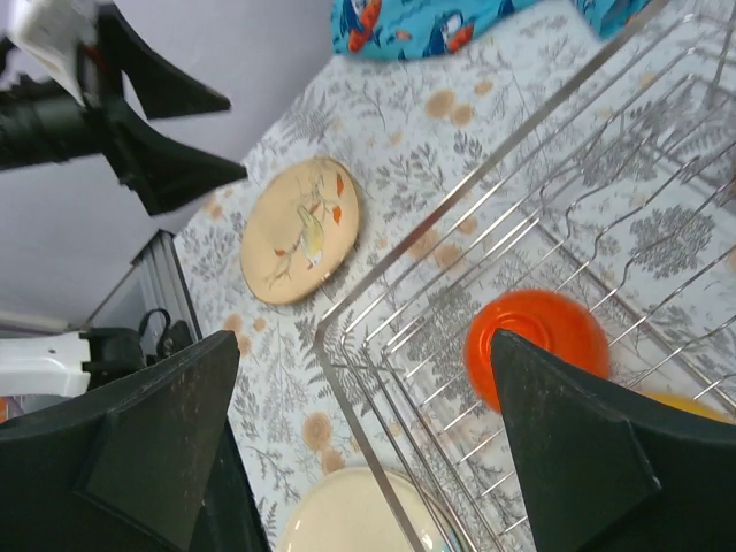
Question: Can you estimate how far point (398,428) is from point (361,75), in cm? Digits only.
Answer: 48.8

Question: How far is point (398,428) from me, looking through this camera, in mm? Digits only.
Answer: 447

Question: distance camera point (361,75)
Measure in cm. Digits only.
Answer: 64.8

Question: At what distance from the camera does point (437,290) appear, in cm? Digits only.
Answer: 47.0

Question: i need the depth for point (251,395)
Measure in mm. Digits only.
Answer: 572

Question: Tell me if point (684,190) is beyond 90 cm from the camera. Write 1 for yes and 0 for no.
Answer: 0

